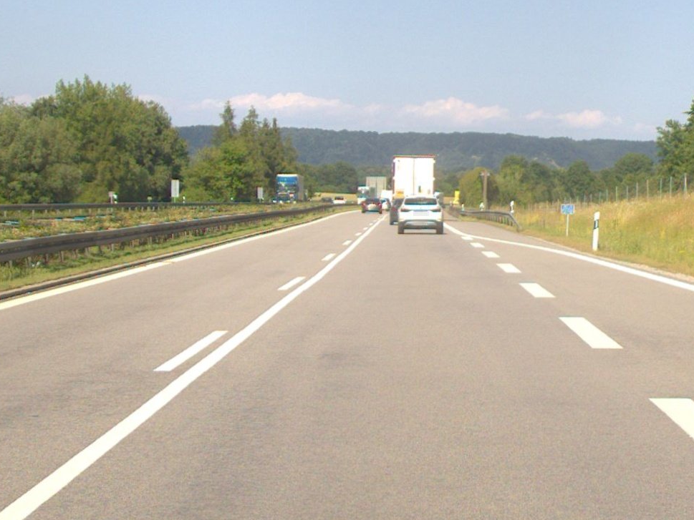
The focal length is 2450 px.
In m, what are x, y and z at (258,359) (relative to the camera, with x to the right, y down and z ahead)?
(-0.79, 0.89, 22.09)

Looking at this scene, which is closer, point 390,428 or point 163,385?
point 390,428

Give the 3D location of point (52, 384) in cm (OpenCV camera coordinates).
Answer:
(-229, 96, 1919)

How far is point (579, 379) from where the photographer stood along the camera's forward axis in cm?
1986

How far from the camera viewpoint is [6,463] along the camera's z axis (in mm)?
13896

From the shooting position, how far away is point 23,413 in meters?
17.0

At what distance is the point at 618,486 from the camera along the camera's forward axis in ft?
41.7

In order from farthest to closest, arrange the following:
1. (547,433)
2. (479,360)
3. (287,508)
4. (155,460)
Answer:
(479,360) → (547,433) → (155,460) → (287,508)

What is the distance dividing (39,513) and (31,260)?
99.5 ft

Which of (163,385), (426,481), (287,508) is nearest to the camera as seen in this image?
(287,508)

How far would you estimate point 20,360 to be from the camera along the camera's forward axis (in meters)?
22.0

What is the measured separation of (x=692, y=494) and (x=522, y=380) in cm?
710

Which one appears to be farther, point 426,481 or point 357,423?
point 357,423

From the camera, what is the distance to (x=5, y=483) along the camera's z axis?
12.9 metres

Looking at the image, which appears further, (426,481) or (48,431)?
(48,431)

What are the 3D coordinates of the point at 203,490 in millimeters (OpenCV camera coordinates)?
(-729, 1169, 12571)

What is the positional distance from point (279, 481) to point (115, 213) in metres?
45.5

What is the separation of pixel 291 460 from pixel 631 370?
7.44 meters

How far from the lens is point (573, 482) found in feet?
42.4

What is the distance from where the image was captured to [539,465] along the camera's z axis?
1372cm

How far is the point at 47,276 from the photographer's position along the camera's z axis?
38303 mm

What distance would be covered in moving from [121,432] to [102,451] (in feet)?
4.06

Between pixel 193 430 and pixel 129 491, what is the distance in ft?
10.0
